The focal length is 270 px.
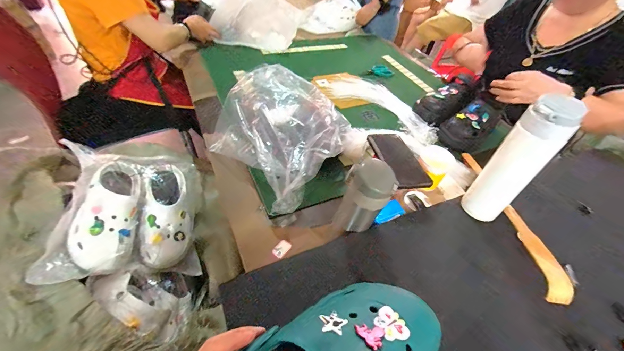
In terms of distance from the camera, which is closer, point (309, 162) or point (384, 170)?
point (384, 170)

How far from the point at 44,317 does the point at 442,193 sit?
2.544 feet

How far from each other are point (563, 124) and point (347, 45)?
1.051 metres

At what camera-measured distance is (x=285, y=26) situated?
131.5cm

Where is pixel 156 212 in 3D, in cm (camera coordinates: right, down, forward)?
(-34.7, 8.2, 60.9)

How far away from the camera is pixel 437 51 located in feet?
7.468

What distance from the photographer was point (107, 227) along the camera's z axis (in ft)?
1.815

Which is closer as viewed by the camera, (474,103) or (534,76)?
(534,76)

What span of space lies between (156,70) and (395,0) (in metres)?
1.156

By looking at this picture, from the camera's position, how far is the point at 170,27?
2.884 feet

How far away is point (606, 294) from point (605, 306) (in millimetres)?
26

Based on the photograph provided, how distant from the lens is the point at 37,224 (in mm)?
523

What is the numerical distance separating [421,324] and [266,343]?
0.162 meters

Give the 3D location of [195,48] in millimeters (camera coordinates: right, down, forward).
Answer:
(-443, -487, 1044)

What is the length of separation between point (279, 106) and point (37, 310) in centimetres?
57.3

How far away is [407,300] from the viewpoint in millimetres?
309

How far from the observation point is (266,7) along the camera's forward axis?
1.194m

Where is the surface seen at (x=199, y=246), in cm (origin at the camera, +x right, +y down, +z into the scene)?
(-27.8, 17.5, 67.5)

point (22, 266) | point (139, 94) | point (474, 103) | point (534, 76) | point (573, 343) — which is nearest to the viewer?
point (573, 343)

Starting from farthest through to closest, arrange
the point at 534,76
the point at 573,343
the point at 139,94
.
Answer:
the point at 139,94 → the point at 534,76 → the point at 573,343

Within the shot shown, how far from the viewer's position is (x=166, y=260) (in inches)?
24.90

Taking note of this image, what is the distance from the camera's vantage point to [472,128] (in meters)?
0.786
